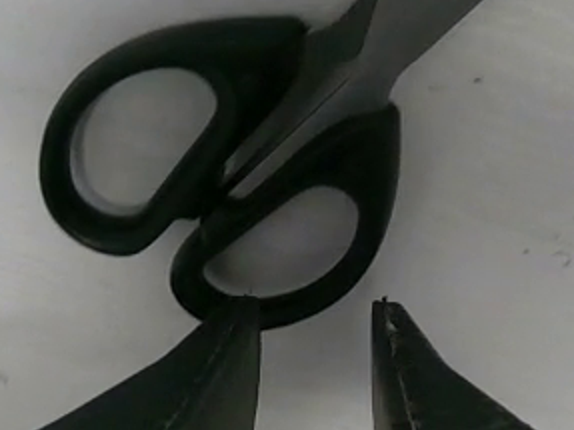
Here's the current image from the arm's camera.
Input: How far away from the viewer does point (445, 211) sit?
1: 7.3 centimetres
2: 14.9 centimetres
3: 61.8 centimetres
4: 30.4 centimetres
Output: 2
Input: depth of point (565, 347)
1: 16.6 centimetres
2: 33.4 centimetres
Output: 1
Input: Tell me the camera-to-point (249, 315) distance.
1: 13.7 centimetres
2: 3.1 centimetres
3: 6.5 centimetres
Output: 1
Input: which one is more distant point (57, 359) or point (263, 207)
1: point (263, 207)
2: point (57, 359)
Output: 2
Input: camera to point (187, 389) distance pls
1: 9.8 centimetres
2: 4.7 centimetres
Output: 1
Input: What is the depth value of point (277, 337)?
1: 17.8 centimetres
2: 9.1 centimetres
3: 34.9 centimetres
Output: 1
